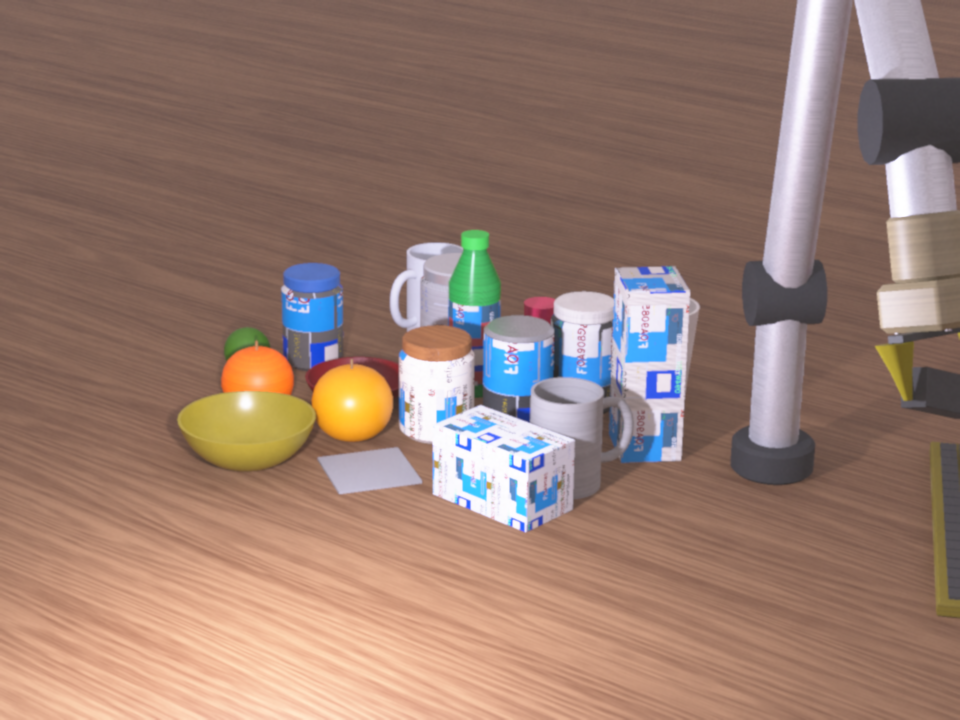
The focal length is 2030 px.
longest side of the box at <649, 361>: 0.7 feet
straight-line distance the mug at <580, 424> to the can at <515, 362>: 0.5 feet
